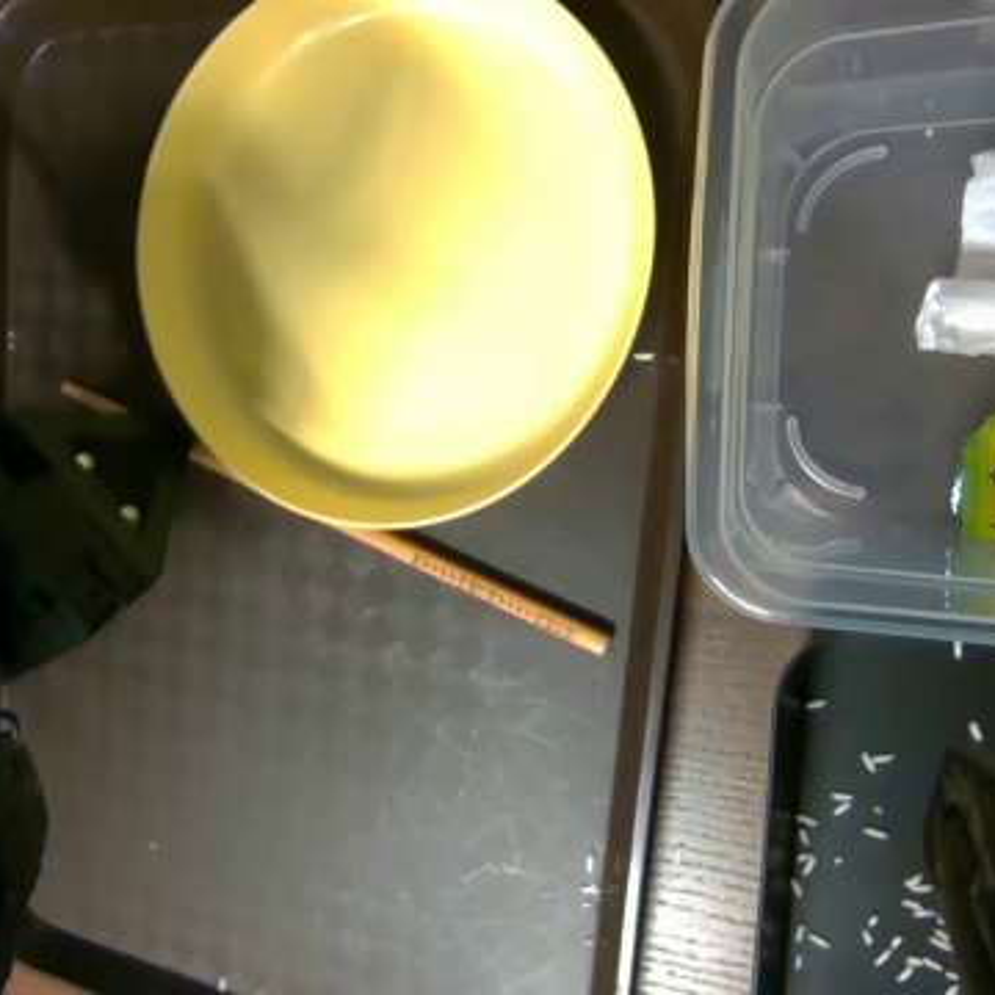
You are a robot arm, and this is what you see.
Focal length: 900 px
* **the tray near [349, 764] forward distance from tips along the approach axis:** 19 centimeters.
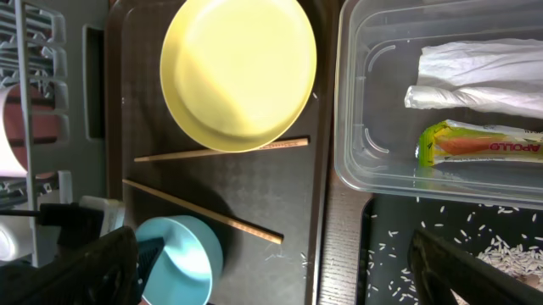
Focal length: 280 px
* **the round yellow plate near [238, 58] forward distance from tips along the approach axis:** 25 centimeters.
